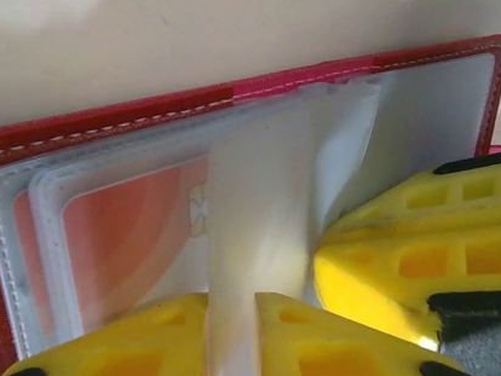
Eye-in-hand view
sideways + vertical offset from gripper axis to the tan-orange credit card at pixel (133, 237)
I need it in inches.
Aligning the claw with the tan-orange credit card at pixel (133, 237) in the gripper frame takes 0.7 inches to the left and 0.8 inches up.
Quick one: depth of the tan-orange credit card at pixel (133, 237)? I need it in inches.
The tan-orange credit card at pixel (133, 237) has a depth from the camera of 3.3 inches.
